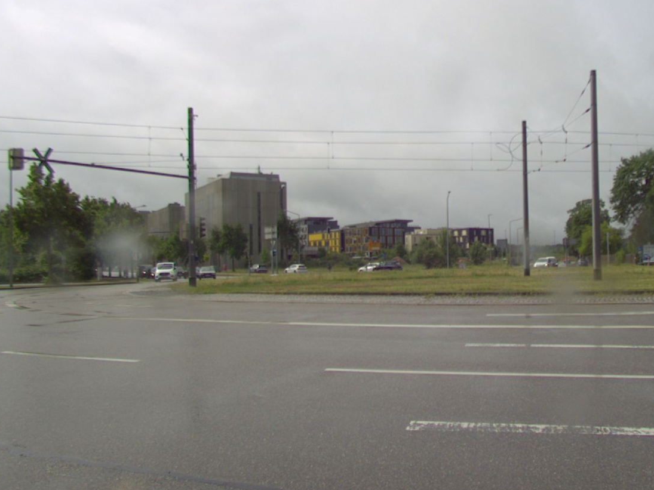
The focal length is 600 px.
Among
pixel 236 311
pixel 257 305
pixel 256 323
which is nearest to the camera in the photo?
pixel 256 323

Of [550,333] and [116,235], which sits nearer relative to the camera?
[550,333]

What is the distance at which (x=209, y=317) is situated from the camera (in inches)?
592

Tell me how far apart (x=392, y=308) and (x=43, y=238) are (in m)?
50.2

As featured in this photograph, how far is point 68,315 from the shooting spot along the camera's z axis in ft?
59.5

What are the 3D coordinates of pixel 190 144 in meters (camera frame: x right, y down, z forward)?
(-6.62, -4.82, 30.79)

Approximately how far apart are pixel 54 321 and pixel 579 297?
13816 mm

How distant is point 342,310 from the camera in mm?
15613

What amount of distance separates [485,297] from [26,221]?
4835 centimetres

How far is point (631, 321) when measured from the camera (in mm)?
10783

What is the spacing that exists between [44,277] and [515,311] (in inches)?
2581

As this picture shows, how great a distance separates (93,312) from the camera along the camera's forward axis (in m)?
18.5

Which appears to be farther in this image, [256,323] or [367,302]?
[367,302]

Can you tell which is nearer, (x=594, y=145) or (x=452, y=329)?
(x=452, y=329)

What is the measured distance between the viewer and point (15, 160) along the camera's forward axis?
28921 mm

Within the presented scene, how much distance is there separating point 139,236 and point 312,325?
248 ft

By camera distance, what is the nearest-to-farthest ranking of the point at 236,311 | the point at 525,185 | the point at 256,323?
1. the point at 256,323
2. the point at 236,311
3. the point at 525,185

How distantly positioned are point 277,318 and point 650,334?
8.06 metres

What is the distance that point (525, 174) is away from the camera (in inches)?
1281

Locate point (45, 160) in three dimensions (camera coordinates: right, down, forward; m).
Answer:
(-12.66, -3.74, 29.39)

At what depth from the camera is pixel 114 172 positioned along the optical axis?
29934mm

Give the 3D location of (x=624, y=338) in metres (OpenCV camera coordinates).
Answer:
(4.74, 1.45, 8.94)

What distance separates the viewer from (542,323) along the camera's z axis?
36.6 ft
